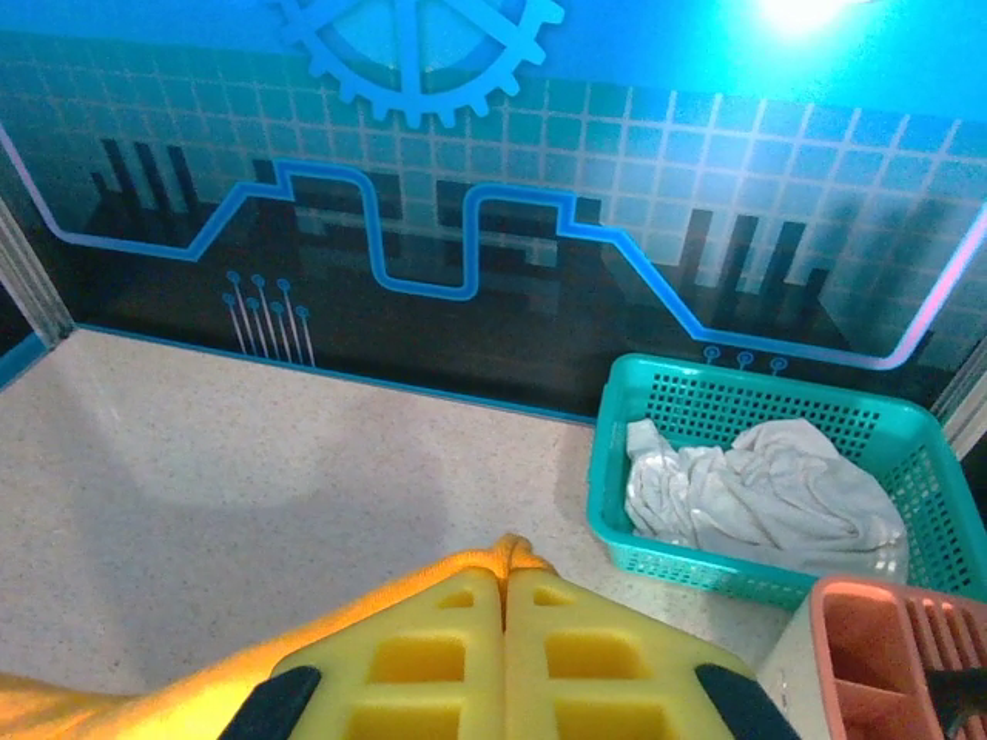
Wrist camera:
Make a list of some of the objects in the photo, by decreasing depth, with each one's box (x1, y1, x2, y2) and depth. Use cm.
- teal plastic basket: [588, 355, 987, 609]; 65.6 cm
- white cloth: [625, 419, 908, 583]; 63.8 cm

